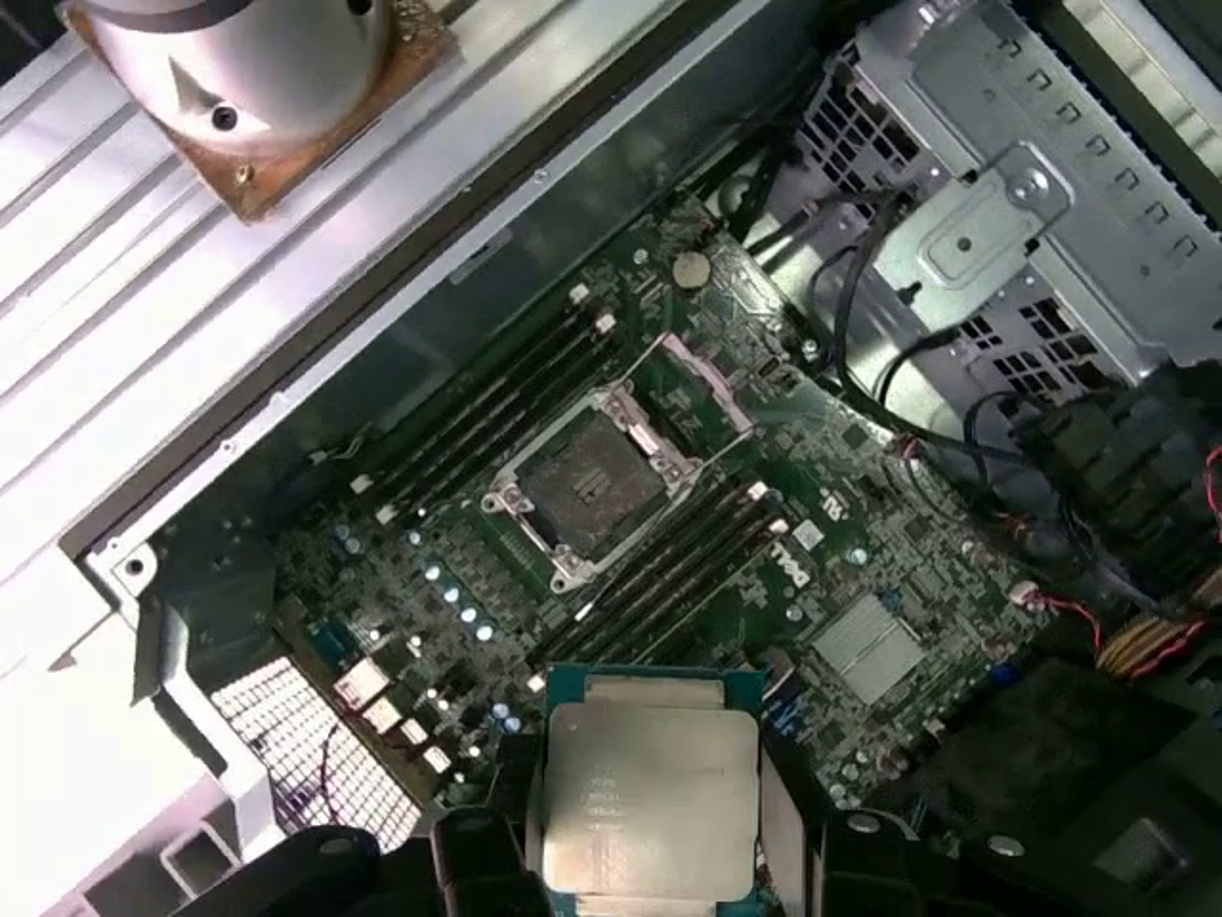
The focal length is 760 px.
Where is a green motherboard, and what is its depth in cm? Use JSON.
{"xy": [634, 486], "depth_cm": 39.5}
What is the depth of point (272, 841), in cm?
24.4
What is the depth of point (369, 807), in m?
0.32
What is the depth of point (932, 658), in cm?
39.8
